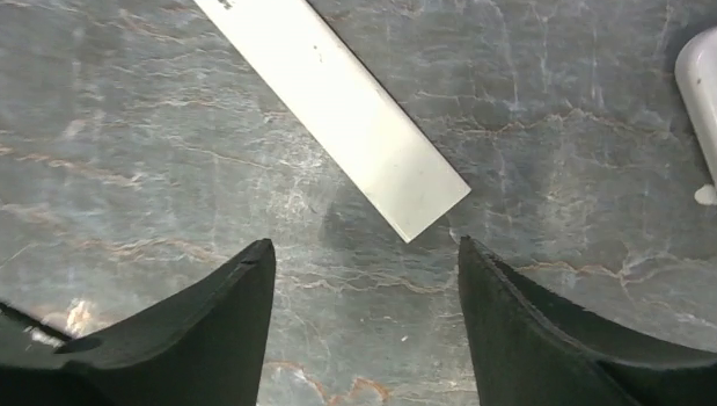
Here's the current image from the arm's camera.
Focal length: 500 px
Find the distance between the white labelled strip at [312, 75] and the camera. 170 millimetres
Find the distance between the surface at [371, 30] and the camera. 165 millimetres
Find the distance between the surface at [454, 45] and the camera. 161 millimetres
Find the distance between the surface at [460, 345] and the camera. 179 millimetres
